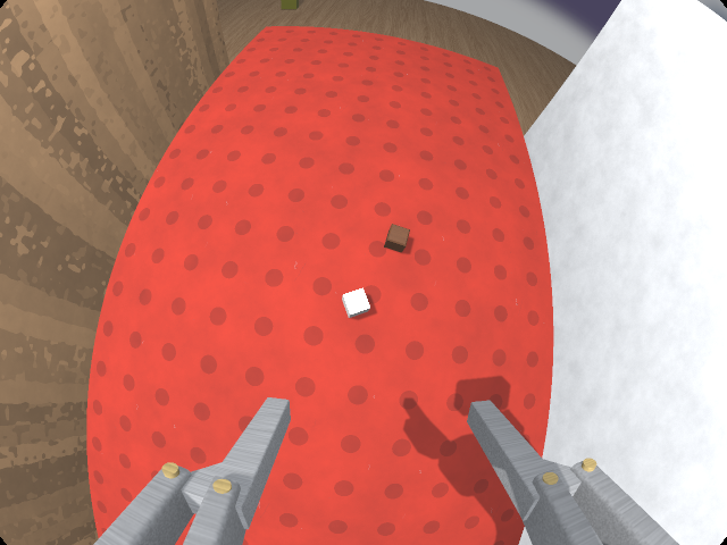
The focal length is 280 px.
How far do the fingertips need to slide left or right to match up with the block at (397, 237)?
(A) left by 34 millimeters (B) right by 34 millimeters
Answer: (B)
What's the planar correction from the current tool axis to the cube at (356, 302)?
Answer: Left by 13 millimeters; up by 1 millimeter
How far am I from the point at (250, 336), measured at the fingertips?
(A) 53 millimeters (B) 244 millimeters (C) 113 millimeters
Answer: (B)
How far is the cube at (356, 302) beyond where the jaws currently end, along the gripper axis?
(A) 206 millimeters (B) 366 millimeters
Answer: (A)
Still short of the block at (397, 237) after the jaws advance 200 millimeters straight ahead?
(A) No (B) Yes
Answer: (B)
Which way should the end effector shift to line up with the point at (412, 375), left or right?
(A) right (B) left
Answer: (A)
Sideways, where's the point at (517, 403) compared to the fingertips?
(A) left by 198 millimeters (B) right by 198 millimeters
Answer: (B)
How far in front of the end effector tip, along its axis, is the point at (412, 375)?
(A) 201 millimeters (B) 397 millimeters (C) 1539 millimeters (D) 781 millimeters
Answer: (A)
